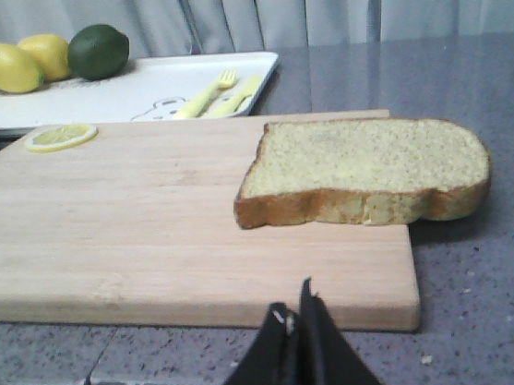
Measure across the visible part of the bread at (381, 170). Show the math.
Real size ~ 13.9 cm
Edges: (245, 174), (489, 168)
Apparent size = sqrt((489 - 245)**2 + (174 - 168)**2) = 244 px
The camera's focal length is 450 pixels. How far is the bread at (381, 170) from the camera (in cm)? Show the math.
Depth = focal length * real size / apparent size = 450 * 13.9 / 244 = 25.6 cm
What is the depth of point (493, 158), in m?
0.34
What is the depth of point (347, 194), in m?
0.25
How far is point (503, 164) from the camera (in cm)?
32.5
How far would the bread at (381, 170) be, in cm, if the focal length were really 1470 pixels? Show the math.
Depth = focal length * real size / apparent size = 1470 * 13.9 / 244 = 83.7 cm
